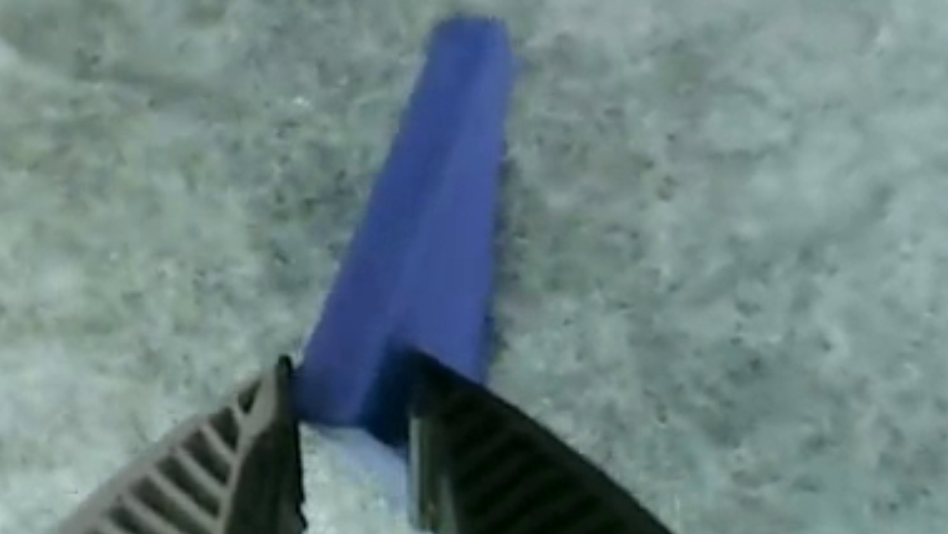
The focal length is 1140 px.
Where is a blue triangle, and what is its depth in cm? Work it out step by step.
Location: (415, 284)
Opposite edges: (366, 434), (513, 66)
Span in pixels = sqrt((513 - 366)^2 + (434 - 66)^2) = 396 px
True span ≈ 4.3 cm
Distance from the camera = focal length * true span / span in pixels = 1140 * 4.3 / 396 = 12.4 cm
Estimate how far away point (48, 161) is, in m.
0.13
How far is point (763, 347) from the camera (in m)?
0.14
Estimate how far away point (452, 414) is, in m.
0.11
